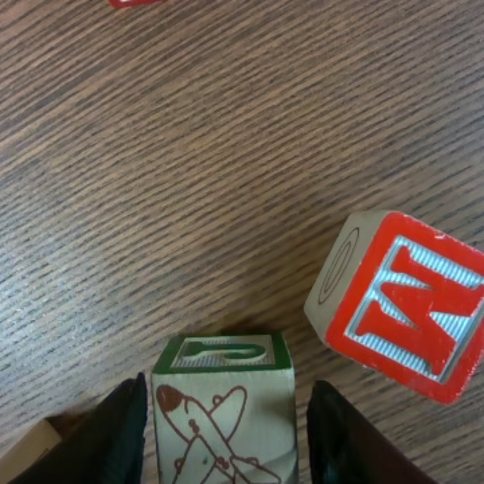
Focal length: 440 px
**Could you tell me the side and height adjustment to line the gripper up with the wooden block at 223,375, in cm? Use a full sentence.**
Getting the TCP in line with the wooden block at 223,375 takes 0.0 centimetres to the left and 1.0 centimetres up.

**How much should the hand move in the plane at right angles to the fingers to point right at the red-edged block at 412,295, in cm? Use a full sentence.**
Relative to where the gripper currently aims, the red-edged block at 412,295 lies 3.6 centimetres to the right and 2.6 centimetres up.

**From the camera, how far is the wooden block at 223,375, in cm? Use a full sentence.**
The camera depth at the wooden block at 223,375 is 8.8 centimetres.

